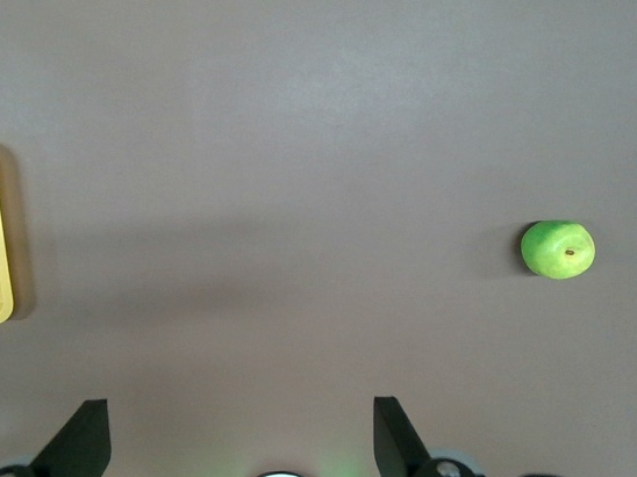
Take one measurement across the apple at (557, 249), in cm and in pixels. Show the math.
Real size ≈ 7.7 cm
Edges: (557, 221), (557, 279)
Size in the image = 279 - 221 = 58 px
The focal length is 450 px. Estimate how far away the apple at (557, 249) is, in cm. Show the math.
Depth = focal length * real size / size in the image = 450 * 7.7 / 58 = 59.7 cm
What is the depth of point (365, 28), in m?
0.582
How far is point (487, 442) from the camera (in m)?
0.709
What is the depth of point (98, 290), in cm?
67.3
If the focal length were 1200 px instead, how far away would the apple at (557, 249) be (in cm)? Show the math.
Depth = focal length * real size / size in the image = 1200 * 7.7 / 58 = 159.3 cm
